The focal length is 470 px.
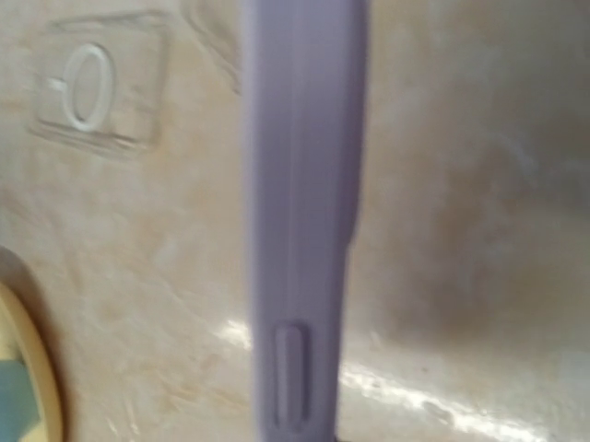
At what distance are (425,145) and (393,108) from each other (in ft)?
0.06

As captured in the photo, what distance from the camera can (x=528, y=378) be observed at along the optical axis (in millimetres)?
149

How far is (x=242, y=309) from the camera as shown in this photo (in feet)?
0.73

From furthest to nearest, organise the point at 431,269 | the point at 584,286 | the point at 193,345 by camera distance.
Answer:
the point at 193,345
the point at 431,269
the point at 584,286

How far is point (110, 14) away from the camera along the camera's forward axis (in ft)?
0.86

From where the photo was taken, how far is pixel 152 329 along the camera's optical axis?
0.872ft

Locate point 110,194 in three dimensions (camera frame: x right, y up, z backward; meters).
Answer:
(-0.110, 0.016, -0.276)

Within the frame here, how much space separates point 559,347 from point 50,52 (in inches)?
13.95

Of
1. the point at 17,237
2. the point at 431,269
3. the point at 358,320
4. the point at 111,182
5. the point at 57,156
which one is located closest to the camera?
the point at 431,269

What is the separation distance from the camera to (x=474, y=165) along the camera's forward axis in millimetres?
154

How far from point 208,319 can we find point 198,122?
10.0 centimetres

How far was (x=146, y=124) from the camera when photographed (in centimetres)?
25.0

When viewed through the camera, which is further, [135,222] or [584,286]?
[135,222]

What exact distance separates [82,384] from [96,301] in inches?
3.13

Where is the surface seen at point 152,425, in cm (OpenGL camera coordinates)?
(-8.8, -13.1, -27.9)

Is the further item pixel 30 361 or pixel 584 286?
pixel 30 361

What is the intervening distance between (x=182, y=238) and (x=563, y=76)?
0.617 ft

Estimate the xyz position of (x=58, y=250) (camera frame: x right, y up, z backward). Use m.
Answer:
(-0.169, -0.022, -0.323)

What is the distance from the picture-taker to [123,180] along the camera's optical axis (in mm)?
267

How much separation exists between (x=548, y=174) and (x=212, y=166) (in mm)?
148

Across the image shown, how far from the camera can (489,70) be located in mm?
147

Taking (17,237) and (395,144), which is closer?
(395,144)

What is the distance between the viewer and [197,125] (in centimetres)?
22.7
